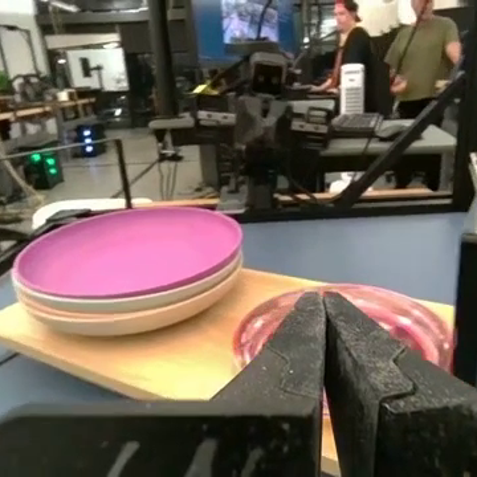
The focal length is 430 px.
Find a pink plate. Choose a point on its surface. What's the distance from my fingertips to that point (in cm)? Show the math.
Where the fingertips would meet: at (327, 317), depth ≈ 11.0 cm
Pink plate: at (134, 252), depth ≈ 43.4 cm
Ahead = object depth - fingertip depth = 43.4 - 11.0 = 32.4 cm
Right of the fingertips ≈ -16.5 cm
Down from the fingertips ≈ -0.9 cm
Straight-line distance = √(ahead² + right² + down²) = √(32.4² + (-16.5)² + (-0.9)²) = 36.4 cm
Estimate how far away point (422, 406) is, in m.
0.056
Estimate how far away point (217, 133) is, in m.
0.582
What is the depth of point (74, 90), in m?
4.508
